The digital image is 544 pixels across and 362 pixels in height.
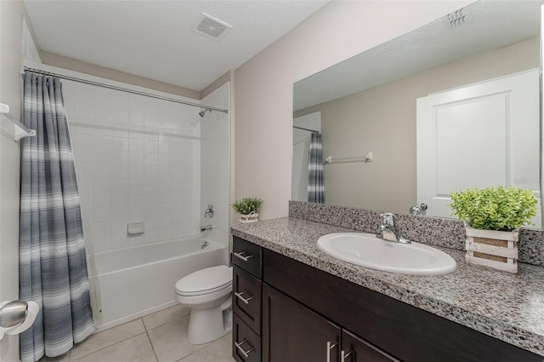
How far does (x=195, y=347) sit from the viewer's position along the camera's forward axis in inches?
65.5

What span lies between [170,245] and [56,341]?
4.19ft

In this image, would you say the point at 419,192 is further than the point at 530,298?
Yes

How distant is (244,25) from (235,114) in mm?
865

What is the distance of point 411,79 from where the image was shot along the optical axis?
1153 millimetres

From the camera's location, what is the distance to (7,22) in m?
1.03

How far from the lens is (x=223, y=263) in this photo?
2484 mm

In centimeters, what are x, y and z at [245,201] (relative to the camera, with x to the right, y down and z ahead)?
(-24, 18, 201)

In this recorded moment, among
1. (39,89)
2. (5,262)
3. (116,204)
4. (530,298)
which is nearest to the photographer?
(530,298)

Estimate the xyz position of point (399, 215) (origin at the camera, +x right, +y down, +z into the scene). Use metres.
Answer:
(0.65, 0.18, 1.14)

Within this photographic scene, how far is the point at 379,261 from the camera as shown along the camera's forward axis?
3.54 feet

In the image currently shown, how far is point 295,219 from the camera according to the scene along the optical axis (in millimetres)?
1657

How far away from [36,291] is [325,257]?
6.23ft

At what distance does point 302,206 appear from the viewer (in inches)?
64.8

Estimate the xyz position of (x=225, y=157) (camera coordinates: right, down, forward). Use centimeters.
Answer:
(-52, -27, 252)

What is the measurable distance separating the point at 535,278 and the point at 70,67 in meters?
3.45

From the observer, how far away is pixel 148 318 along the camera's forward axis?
6.60 ft

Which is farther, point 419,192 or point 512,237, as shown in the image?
point 419,192

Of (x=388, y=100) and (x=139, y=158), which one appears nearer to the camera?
(x=388, y=100)

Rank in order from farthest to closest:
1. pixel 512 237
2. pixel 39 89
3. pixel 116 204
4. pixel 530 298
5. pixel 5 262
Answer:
1. pixel 116 204
2. pixel 39 89
3. pixel 5 262
4. pixel 512 237
5. pixel 530 298

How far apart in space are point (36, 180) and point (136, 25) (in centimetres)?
130

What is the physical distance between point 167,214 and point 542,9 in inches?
126

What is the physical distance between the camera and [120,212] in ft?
8.30
